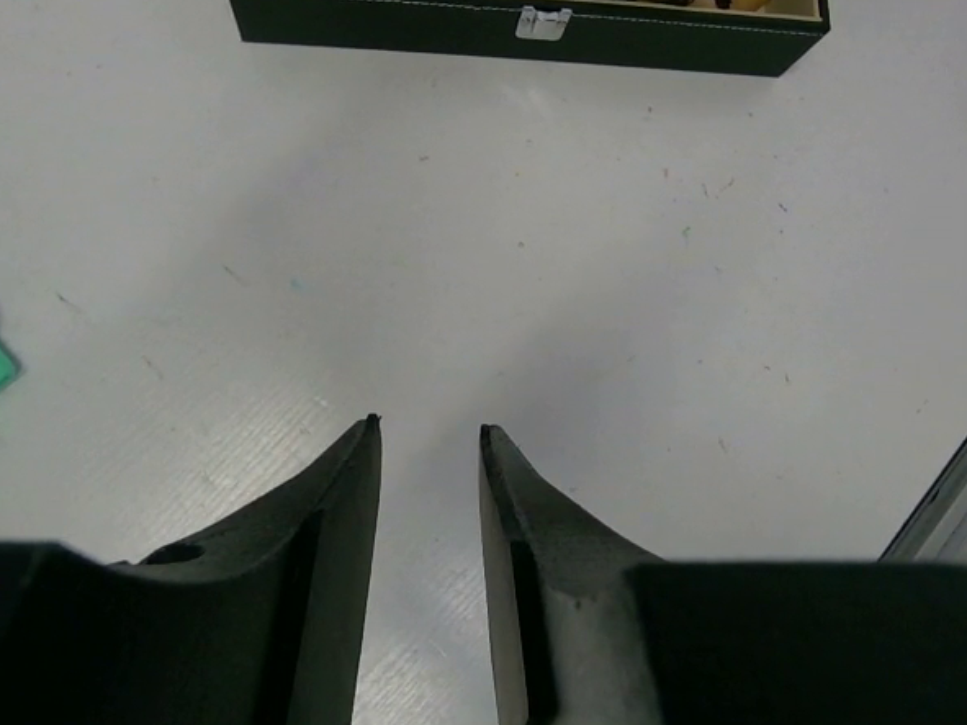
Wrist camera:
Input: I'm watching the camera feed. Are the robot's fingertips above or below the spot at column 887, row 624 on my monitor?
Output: above
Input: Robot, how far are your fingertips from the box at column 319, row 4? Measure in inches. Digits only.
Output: 11.3
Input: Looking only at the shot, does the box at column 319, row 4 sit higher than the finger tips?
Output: yes
